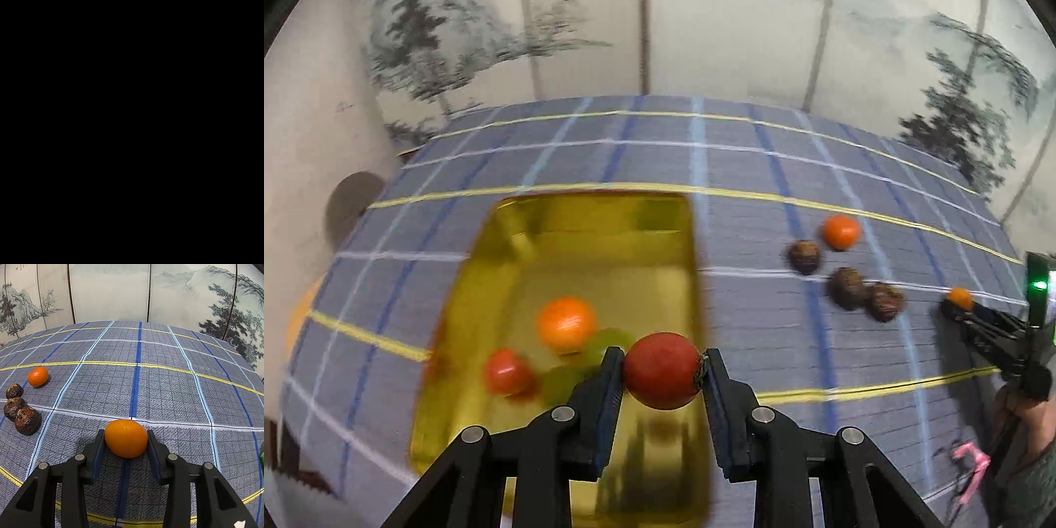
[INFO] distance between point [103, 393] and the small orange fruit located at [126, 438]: 8.6 cm
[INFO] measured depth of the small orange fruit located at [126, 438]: 9.3 cm
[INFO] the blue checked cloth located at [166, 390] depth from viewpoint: 17.3 cm
